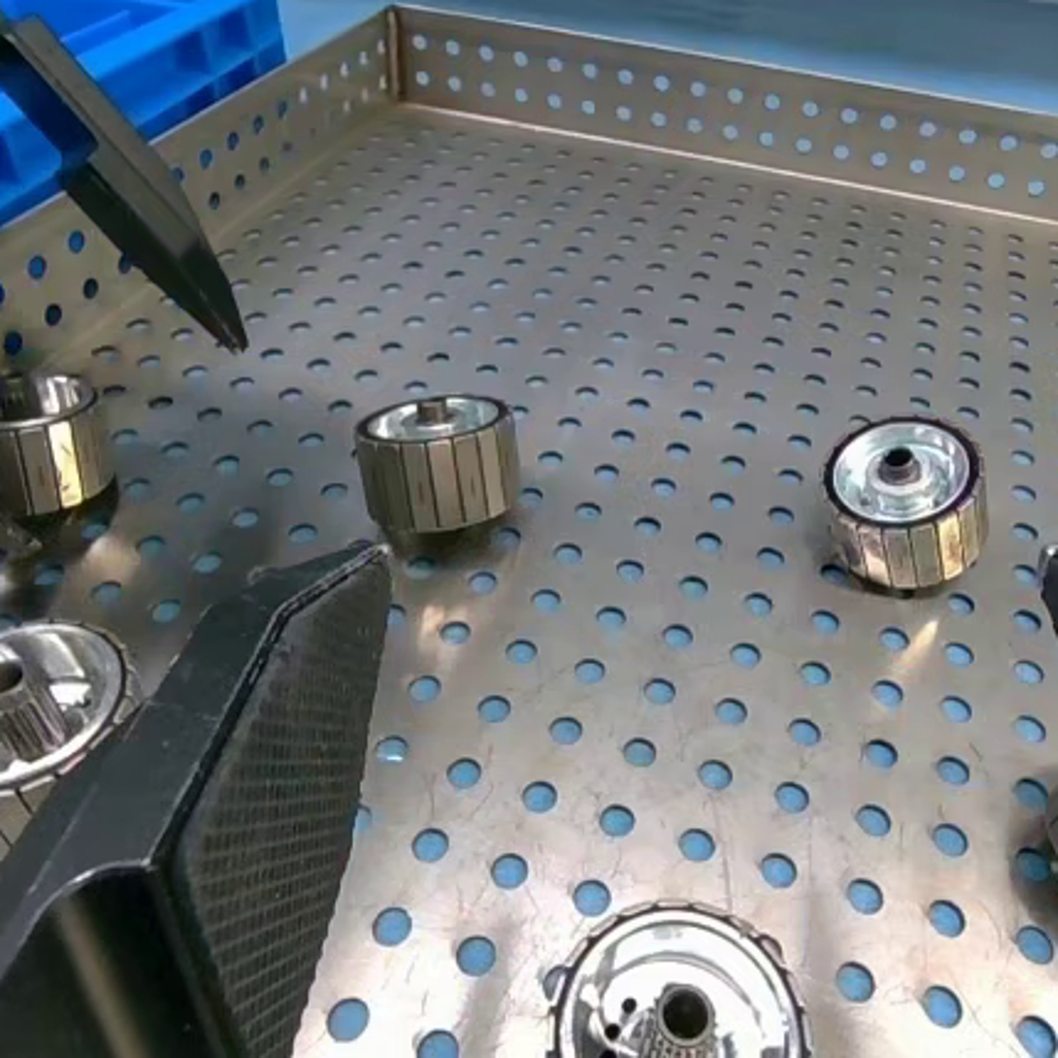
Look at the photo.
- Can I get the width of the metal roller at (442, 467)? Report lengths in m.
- 0.035 meters
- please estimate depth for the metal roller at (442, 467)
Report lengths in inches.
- 8.4 inches
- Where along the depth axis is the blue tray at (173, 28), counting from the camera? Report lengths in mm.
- 313 millimeters
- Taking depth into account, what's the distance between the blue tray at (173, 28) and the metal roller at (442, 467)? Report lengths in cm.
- 20.5 centimeters
